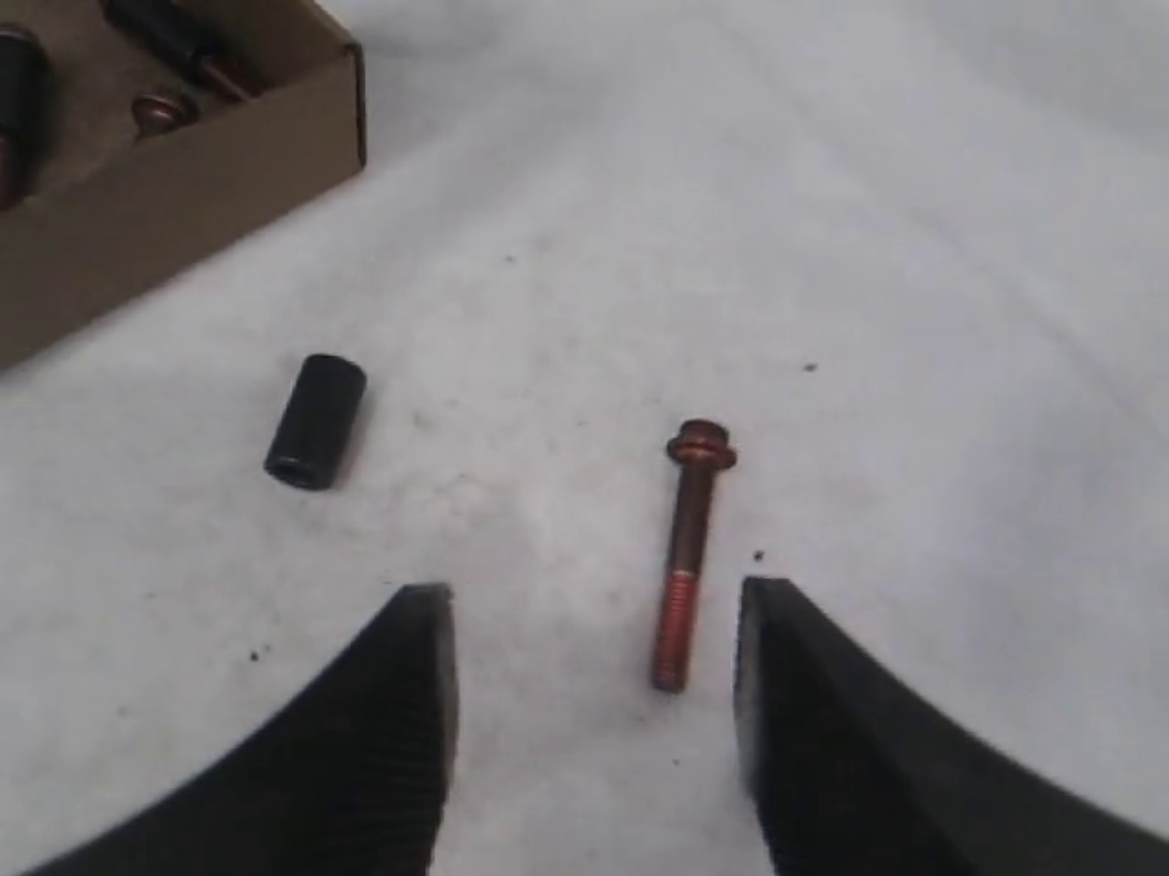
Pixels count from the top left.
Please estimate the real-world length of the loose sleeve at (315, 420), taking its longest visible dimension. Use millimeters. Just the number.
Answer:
37
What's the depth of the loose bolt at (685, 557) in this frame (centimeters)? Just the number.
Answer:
24.7
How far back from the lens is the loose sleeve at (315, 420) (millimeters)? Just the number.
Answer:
236
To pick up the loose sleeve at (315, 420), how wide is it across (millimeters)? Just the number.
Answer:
18
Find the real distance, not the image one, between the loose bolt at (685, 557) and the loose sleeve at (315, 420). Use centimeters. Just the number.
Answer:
10.6
